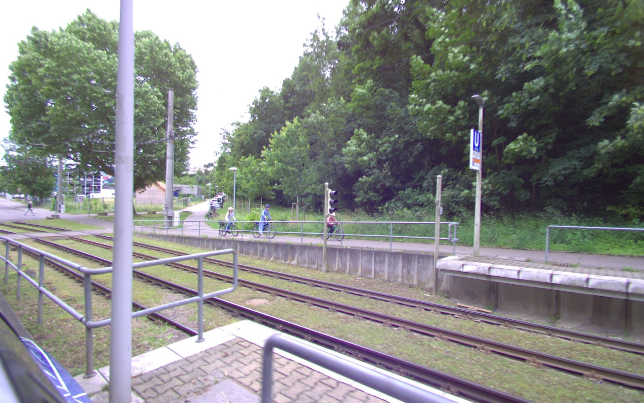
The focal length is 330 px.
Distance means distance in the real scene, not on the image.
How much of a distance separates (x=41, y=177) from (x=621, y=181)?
7657 centimetres

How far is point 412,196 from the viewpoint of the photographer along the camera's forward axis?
640 inches

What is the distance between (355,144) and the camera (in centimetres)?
1651

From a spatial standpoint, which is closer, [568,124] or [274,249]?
[274,249]

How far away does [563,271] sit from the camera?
7182mm

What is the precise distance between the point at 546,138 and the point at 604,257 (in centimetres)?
456

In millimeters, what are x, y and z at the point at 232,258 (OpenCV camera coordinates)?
(-3914, 2606, 15576)

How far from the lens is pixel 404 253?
10.3 metres

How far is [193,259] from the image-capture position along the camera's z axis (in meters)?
15.4

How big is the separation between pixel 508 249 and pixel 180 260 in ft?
43.5

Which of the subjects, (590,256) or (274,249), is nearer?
(590,256)

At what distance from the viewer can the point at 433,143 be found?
53.4 ft

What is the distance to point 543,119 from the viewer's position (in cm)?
1168

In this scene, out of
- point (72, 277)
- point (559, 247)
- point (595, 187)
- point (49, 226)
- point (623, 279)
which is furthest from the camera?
point (49, 226)

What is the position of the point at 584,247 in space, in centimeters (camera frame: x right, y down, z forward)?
(795, 135, 996)

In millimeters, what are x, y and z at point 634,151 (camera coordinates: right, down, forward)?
(9600, -1438, 10132)

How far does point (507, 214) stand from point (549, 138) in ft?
13.3

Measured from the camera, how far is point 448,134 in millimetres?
14376

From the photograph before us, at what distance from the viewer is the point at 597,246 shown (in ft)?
32.0

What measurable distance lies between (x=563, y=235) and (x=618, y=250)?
1388mm

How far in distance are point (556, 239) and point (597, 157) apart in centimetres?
306

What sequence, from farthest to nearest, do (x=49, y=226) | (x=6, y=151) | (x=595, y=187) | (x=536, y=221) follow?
(x=6, y=151)
(x=49, y=226)
(x=595, y=187)
(x=536, y=221)

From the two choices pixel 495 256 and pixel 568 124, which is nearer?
pixel 495 256
